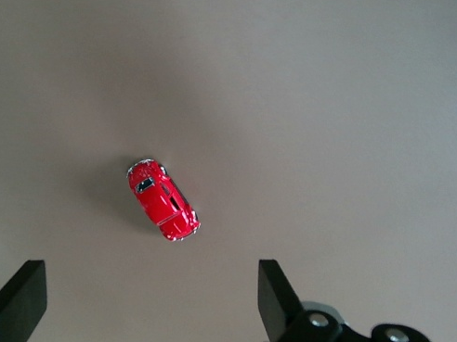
Prompt: How far are the gripper fingertips from the red beetle toy?
(A) 8.9 centimeters
(B) 15.1 centimeters
(C) 43.5 centimeters
(D) 25.6 centimeters
Response: (D)

